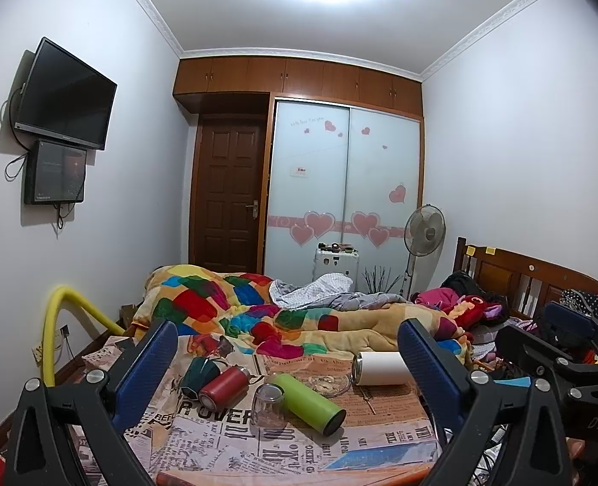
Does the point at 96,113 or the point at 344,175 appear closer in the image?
the point at 96,113

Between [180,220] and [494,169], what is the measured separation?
3.111 m

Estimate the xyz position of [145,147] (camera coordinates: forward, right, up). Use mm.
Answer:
(1825, -1269, 807)

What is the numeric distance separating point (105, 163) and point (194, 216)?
1646 millimetres

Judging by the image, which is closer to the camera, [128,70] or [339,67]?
[128,70]

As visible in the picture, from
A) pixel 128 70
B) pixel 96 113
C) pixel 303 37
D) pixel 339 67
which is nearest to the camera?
pixel 96 113

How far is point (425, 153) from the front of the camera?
2.341m

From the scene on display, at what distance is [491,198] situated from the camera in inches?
55.11

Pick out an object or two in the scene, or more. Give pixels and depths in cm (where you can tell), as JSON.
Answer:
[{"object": "glass ashtray", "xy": [327, 385]}, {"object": "yellow tube", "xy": [49, 334]}, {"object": "dark green cup", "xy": [199, 374], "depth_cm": 47.7}, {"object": "colourful quilt", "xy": [270, 312], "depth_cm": 109.4}, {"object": "red bottle", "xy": [225, 386], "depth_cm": 46.2}, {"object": "newspaper-print table", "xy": [243, 454], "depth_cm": 34.1}]

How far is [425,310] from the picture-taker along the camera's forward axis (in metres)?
0.935

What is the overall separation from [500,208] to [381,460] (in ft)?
5.298

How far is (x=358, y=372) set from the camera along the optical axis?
0.537m

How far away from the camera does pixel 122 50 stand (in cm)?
110.6

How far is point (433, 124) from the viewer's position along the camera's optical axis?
2118 mm

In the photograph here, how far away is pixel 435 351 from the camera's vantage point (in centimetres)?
8.5

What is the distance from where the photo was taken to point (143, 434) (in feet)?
1.151

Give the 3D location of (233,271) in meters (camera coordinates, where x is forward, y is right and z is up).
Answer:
(3.027, -0.768, -0.330)

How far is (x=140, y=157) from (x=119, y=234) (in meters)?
0.667
